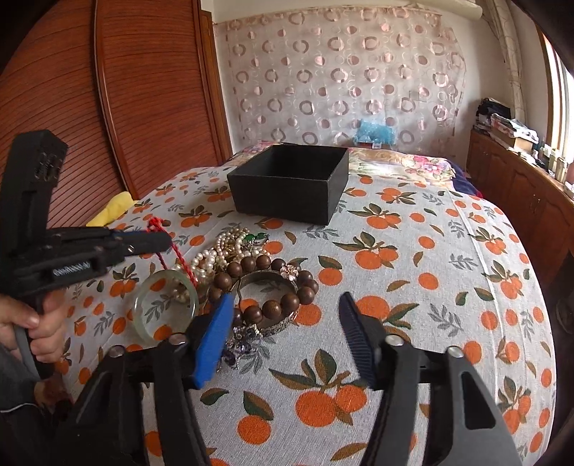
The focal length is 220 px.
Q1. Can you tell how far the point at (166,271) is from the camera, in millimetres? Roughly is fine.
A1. 203 mm from the camera.

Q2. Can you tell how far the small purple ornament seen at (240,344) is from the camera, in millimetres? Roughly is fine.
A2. 136 mm from the camera.

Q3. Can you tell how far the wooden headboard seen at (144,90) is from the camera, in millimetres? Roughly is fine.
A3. 691 mm from the camera.

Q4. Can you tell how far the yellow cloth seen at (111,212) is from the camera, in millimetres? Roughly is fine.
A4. 537 mm from the camera.

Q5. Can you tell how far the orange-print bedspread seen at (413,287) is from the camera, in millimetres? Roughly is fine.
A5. 170 mm from the camera.

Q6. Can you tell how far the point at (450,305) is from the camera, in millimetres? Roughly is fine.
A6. 146 mm from the camera.

